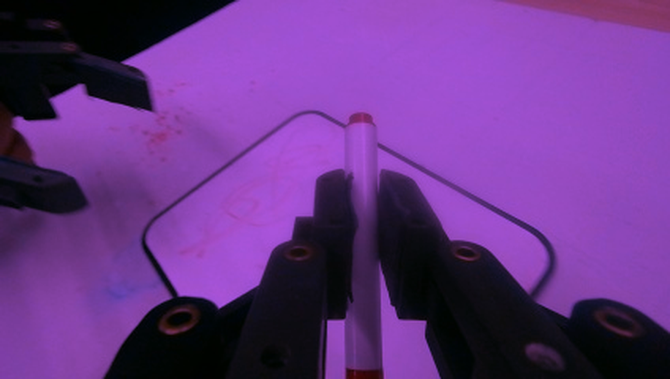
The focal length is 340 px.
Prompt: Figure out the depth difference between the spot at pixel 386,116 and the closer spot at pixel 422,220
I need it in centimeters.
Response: 18.4

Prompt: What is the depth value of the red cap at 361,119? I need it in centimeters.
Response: 11.1

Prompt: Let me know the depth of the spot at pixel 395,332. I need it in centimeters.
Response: 16.0

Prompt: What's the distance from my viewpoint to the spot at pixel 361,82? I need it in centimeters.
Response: 29.5

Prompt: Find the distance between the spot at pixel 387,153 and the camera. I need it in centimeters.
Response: 23.1

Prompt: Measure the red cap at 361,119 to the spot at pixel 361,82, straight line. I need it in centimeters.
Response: 19.6

